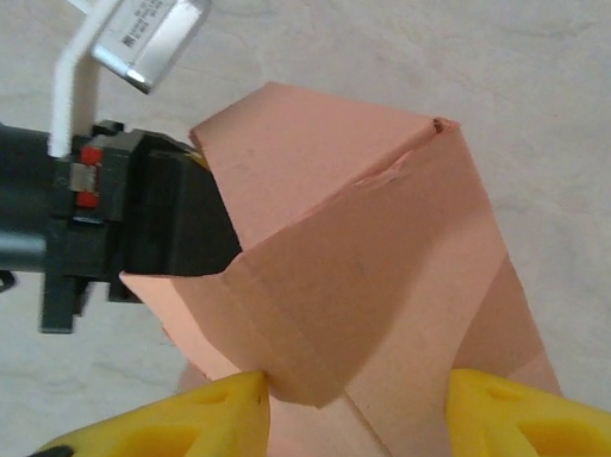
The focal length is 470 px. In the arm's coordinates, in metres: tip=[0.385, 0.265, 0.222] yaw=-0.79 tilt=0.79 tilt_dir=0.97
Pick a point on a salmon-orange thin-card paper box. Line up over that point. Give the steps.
Salmon-orange thin-card paper box: at (372, 282)
Spot straight below the gripper: (356, 395)
Gap right in the image ≈ 0.006 m
Gap up in the image ≈ 0.019 m
Image right, in the arm's axes = (cos(yaw), sin(yaw)) = (cos(-0.79), sin(-0.79)) = (0.704, -0.710)
Image up, in the arm's axes = (-sin(yaw), cos(yaw)) = (0.710, 0.704)
Move = gap right * image right + gap up * image up = 0.006 * (0.704, -0.710) + 0.019 * (0.710, 0.704) = (0.018, 0.009) m
Goal = tip + move = (0.385, 0.265) + (0.018, 0.009) = (0.403, 0.274) m
Length of the move = sqrt(0.018^2 + 0.009^2) = 0.02012 m
Already lined up (within 0.02 m)? 0.02012 >= 0.02, so no
